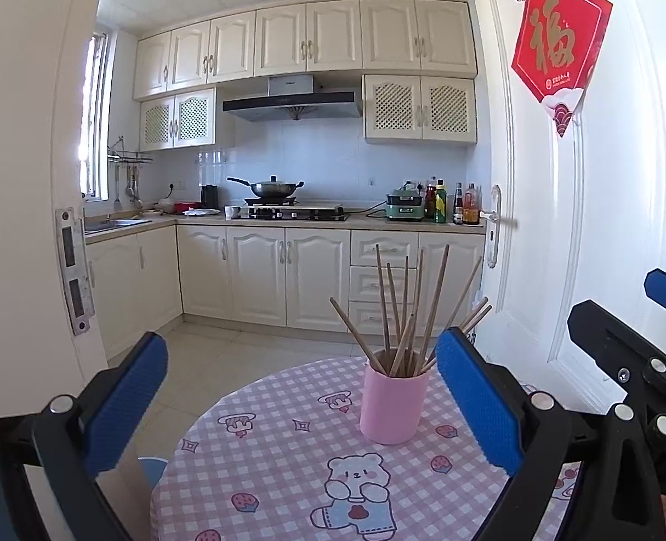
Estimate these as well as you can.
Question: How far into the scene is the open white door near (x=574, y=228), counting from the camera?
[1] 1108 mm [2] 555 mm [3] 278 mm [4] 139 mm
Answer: [2] 555 mm

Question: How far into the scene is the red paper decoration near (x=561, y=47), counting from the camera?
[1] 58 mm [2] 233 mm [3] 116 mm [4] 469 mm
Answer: [4] 469 mm

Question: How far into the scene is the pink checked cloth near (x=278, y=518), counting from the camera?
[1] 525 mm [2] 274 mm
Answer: [2] 274 mm

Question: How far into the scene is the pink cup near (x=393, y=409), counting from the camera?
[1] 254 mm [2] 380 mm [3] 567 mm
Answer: [2] 380 mm

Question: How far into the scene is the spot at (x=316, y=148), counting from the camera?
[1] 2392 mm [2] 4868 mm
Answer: [1] 2392 mm

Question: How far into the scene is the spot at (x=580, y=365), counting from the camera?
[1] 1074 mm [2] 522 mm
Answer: [2] 522 mm

